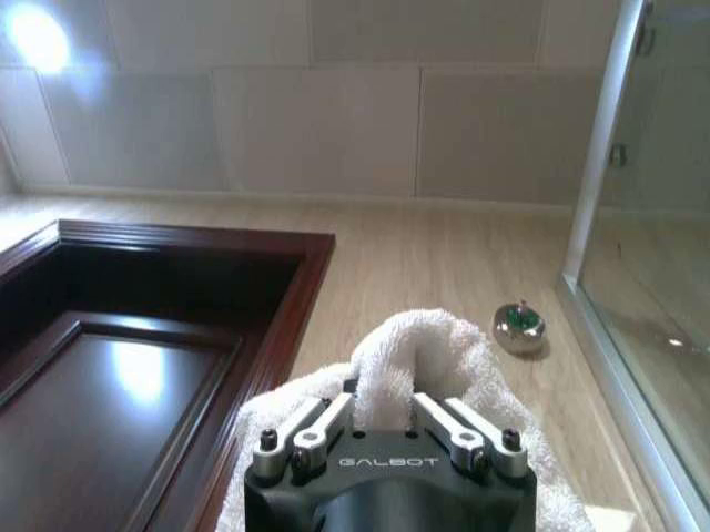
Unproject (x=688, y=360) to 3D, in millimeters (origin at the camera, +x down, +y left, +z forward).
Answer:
(92, -443, 487)

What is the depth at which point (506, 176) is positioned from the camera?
1044 millimetres

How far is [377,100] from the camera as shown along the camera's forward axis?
103.5cm

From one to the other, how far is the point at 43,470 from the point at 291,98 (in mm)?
863

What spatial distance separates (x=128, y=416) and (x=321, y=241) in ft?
1.694

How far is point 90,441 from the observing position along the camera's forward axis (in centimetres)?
69.4

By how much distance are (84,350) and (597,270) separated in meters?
1.158

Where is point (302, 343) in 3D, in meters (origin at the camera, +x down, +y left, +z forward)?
(0.104, 0.110, 0.695)

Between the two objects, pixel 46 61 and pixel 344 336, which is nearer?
pixel 344 336

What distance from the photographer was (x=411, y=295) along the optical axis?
2.592 ft

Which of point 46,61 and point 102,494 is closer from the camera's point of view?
point 102,494

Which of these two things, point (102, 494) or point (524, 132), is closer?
point (102, 494)

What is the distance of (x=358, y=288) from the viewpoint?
81.9 centimetres

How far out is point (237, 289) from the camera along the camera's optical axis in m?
0.965

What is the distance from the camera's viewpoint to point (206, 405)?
747mm

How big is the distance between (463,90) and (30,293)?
1.230 meters

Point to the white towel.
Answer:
(444,355)

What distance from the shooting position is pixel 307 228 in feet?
3.466
